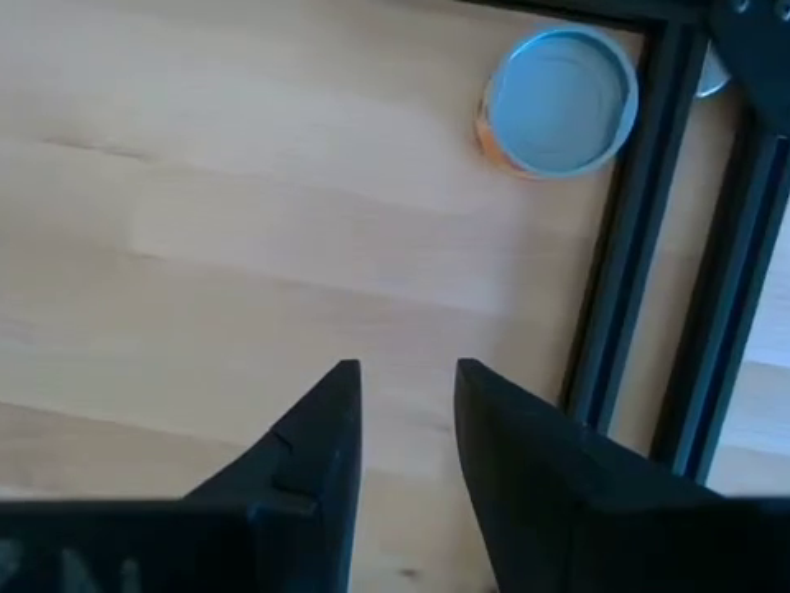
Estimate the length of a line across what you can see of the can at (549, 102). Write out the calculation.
Real size: about 6.8 cm
Edges: (479, 102), (637, 102)
Size in pixels = 637 - 479 = 158 px
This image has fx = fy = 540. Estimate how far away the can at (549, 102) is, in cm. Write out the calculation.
Distance = focal length * real size / size in pixels = 540 * 6.8 / 158 = 23.2 cm
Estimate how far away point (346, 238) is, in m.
0.274
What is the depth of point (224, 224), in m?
0.273
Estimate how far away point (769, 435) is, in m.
0.285
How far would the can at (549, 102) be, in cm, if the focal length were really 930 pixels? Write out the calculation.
Distance = focal length * real size / size in pixels = 930 * 6.8 / 158 = 40.0 cm
